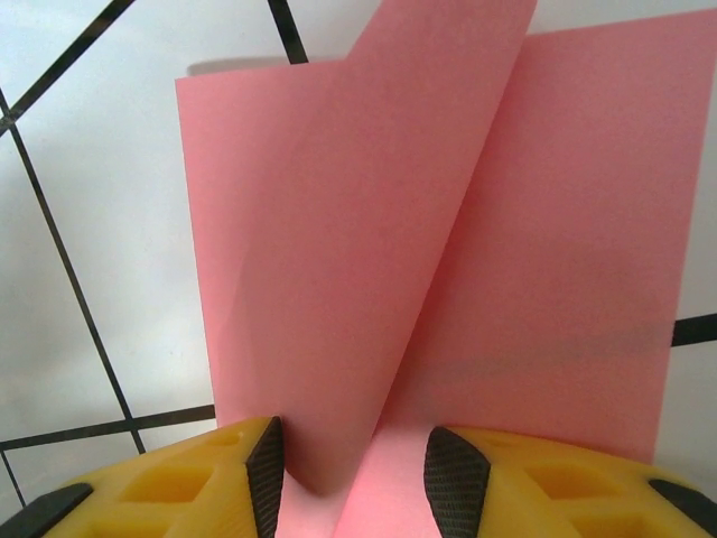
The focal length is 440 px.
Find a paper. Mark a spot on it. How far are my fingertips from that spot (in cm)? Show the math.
Where the fingertips would meet: pixel (367, 437), depth ≈ 9.3 cm
Paper: pixel (329, 170), depth ≈ 8.3 cm
Ahead = object depth - fingertip depth = 8.3 - 9.3 = -1.0 cm
Right of the fingertips ≈ -0.7 cm
Down from the fingertips ≈ -5.4 cm
Straight-line distance = √(ahead² + right² + down²) = √((-1.0)² + (-0.7)² + (-5.4)²) = 5.5 cm
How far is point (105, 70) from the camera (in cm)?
9.6
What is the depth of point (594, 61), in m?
0.061
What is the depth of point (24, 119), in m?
0.113
